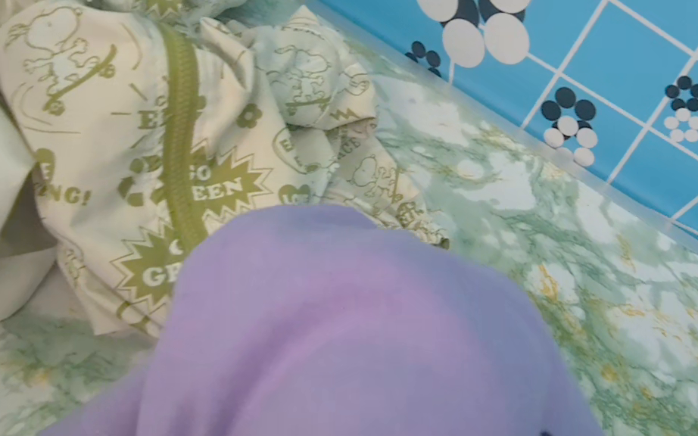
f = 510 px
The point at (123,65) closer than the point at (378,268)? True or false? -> false
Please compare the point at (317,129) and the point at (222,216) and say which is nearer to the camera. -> the point at (222,216)
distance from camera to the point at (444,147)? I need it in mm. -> 524mm
